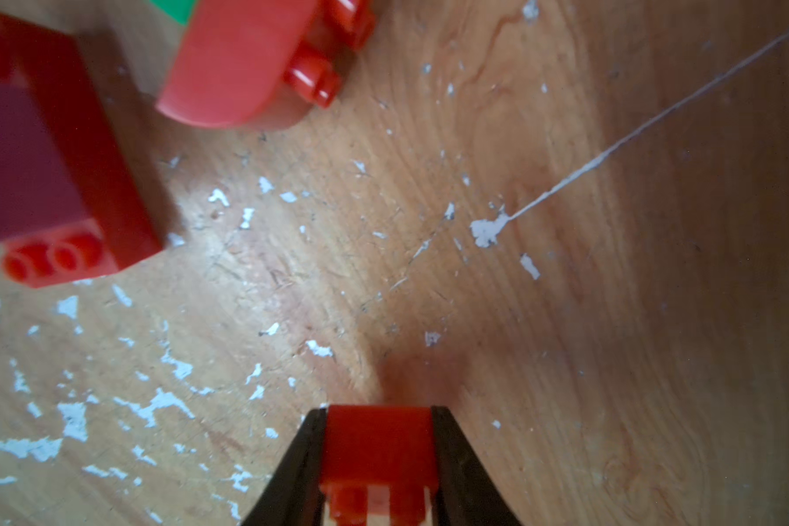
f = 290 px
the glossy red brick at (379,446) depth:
7.7 cm
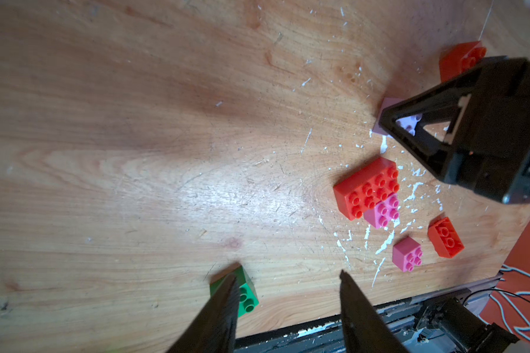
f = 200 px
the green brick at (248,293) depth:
17.3 cm
